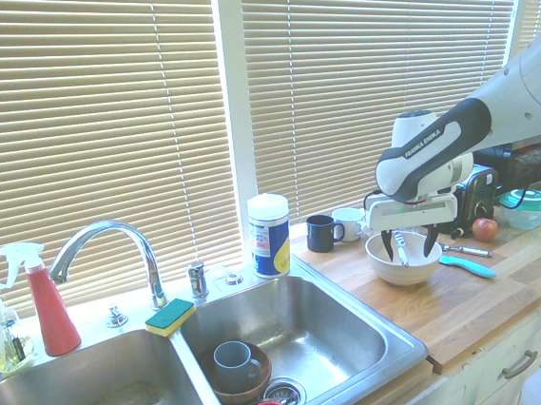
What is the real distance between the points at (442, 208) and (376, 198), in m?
0.146
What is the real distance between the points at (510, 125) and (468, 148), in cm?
5.9
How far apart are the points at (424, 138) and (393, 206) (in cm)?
27.1
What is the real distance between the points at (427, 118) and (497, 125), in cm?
23.4
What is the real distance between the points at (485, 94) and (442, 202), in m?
0.365
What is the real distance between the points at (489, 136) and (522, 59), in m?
0.095
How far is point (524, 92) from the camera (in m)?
0.447
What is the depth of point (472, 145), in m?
0.515
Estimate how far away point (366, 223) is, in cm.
85.0
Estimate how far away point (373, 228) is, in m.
0.848
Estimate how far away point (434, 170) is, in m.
0.586
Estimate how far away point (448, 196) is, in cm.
80.1
